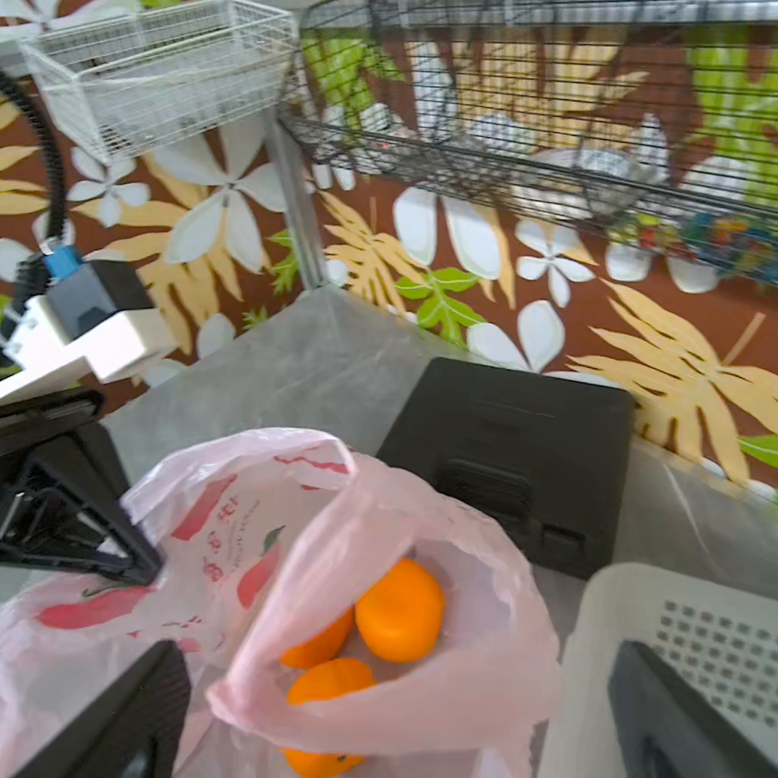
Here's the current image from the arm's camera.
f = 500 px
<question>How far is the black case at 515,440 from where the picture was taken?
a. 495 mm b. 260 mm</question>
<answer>a</answer>
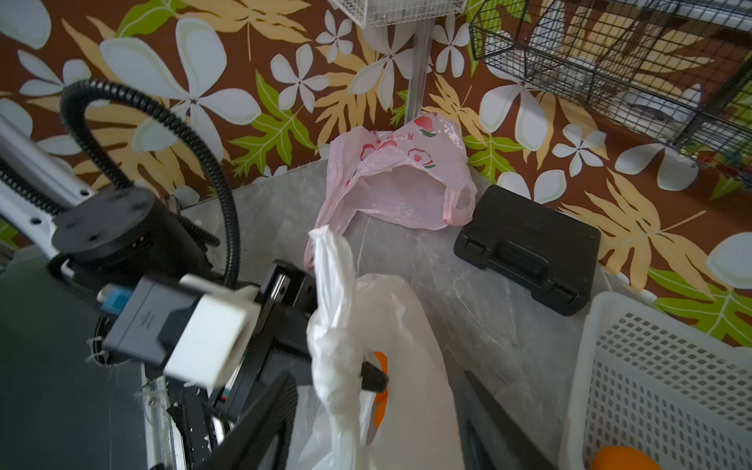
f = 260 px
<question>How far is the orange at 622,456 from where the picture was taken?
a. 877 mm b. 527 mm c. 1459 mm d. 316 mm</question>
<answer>d</answer>
